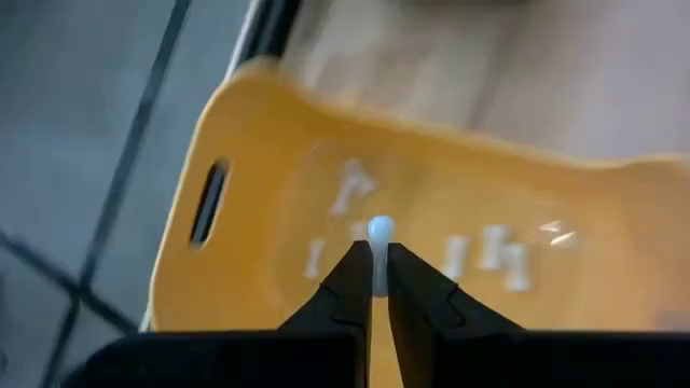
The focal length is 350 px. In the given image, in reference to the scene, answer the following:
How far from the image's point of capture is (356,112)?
17.2 cm

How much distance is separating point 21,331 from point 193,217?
2.050 metres

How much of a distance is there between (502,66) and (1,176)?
2.292m

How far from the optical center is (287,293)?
0.730 feet

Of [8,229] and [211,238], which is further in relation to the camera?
[8,229]

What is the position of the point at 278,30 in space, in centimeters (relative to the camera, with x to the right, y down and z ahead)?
(-4.8, -11.5, 24.0)

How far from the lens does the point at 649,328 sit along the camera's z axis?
6.60 inches

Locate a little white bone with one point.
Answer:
[380, 234]

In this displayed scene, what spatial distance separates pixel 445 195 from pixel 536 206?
47 millimetres

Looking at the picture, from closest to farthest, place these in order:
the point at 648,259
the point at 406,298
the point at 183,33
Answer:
the point at 406,298 → the point at 648,259 → the point at 183,33

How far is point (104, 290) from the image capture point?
4.627ft

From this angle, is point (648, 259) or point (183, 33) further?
point (183, 33)

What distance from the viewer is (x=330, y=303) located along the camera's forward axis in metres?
0.067

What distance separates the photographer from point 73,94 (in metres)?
1.543

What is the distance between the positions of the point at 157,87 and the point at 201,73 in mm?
213

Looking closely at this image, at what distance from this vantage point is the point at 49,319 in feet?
4.936

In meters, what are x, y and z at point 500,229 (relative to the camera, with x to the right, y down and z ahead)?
(0.083, 0.017, 0.189)

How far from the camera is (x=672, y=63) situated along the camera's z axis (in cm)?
17.3
